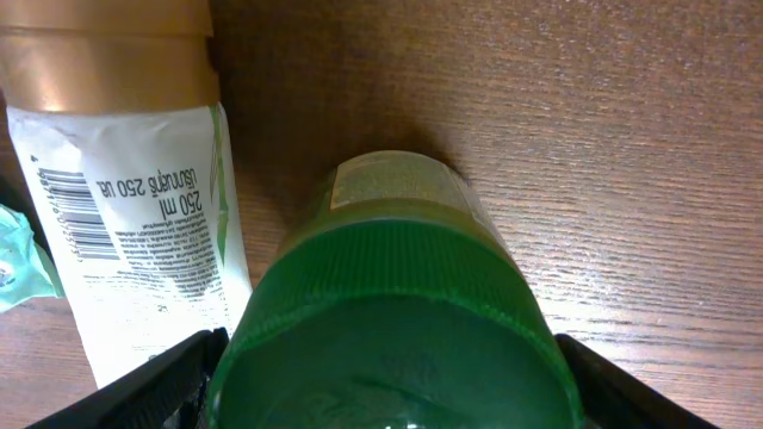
If I wanted my jaws lined up with the teal packet, how far would I slide sideways?
=> From here, 0.126 m left.
What is the remaining forward travel for the fingers to reach the teal packet?
=> Roughly 0.043 m.
